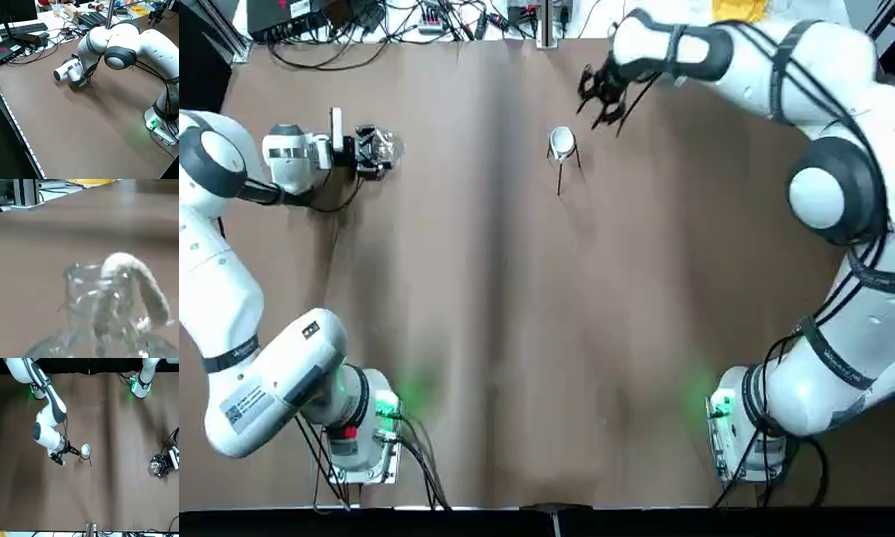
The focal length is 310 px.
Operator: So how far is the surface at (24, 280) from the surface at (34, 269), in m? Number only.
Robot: 0.031
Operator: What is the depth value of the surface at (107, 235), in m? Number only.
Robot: 0.520
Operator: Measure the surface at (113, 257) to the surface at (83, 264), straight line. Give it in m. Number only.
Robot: 0.272
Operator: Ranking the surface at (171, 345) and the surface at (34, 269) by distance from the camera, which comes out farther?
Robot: surface at (34, 269)
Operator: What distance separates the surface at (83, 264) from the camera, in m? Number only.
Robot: 0.380
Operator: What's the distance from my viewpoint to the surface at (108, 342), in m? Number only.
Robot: 0.119
